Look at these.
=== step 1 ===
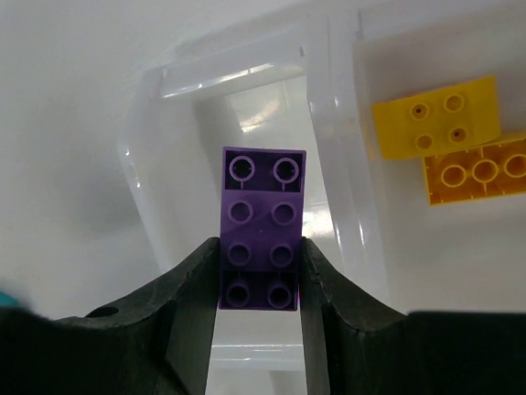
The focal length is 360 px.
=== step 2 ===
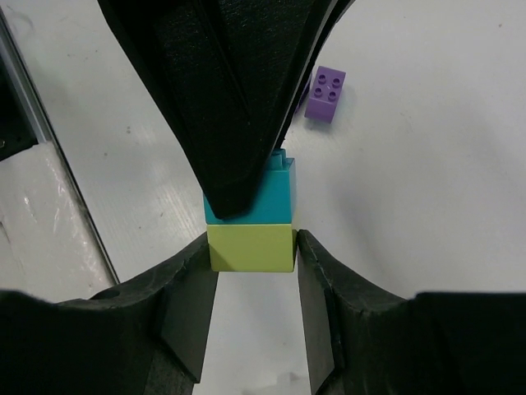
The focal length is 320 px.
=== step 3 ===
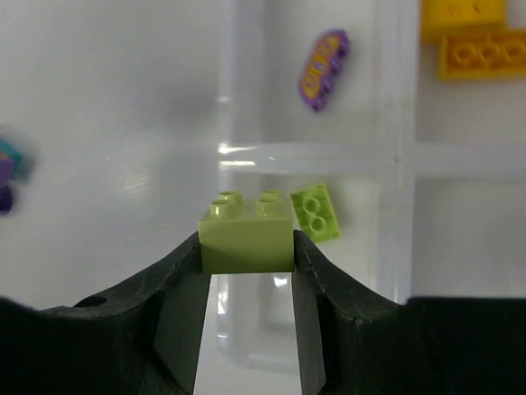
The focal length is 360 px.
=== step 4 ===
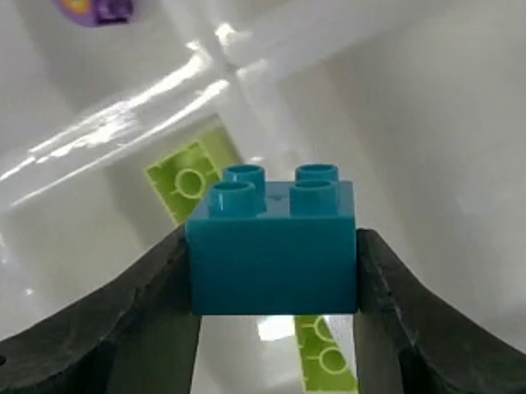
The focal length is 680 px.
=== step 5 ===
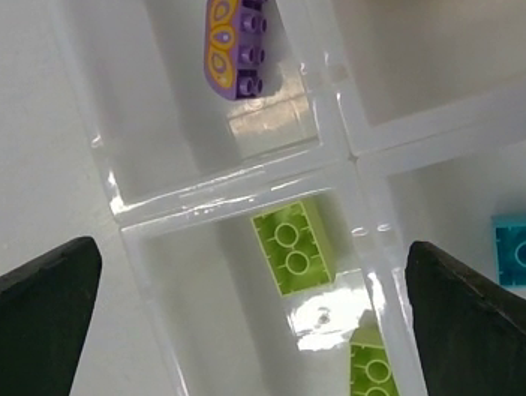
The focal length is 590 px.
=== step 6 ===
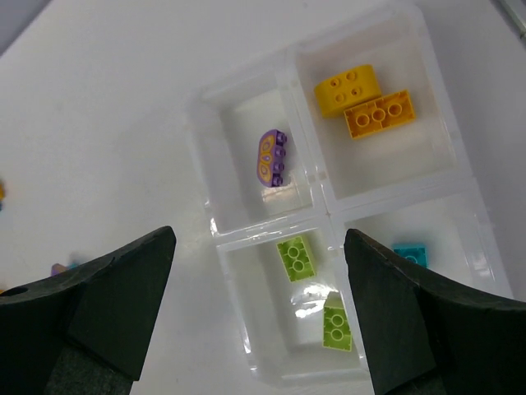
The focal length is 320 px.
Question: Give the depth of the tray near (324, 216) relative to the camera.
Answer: 29.0 centimetres.

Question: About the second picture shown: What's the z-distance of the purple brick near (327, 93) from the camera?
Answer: 35.0 centimetres.

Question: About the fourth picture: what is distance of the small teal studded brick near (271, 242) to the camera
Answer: 13.1 centimetres.

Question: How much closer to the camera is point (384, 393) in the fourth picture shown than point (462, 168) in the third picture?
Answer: 12.7 centimetres.

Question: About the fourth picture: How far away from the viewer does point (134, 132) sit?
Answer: 23.1 centimetres.

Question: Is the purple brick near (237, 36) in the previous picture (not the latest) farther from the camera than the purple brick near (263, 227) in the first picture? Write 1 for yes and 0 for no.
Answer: 1

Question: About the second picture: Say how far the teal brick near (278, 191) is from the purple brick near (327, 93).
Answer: 26.6 centimetres.

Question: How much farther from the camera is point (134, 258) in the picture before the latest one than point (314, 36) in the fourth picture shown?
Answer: 7.8 centimetres.

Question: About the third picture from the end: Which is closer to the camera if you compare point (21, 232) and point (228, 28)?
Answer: Point (228, 28).

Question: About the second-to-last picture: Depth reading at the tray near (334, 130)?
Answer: 23.9 centimetres.

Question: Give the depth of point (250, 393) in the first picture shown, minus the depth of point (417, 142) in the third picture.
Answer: 10.2 centimetres.

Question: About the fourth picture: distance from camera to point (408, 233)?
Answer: 29.5 centimetres.

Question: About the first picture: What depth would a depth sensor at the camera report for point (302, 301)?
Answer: 12.6 centimetres.

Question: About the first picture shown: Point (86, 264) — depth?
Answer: 33.8 centimetres.

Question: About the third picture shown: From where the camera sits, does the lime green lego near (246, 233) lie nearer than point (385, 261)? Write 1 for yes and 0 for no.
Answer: 1

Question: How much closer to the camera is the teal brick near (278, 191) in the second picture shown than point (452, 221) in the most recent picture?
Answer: 21.1 centimetres.

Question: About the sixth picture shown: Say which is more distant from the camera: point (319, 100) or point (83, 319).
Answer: Point (319, 100).

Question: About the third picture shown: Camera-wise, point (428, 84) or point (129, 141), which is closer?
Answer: Point (428, 84).

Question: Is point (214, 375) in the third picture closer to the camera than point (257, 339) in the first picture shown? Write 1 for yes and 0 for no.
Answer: 0

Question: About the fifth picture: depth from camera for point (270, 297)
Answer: 34.8 centimetres.

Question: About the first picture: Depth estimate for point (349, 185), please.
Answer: 16.5 centimetres.

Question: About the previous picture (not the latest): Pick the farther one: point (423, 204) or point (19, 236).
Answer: Point (19, 236).

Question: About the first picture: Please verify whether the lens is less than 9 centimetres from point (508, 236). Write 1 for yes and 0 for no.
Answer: 0

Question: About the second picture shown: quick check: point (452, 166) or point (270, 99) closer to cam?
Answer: Point (270, 99).

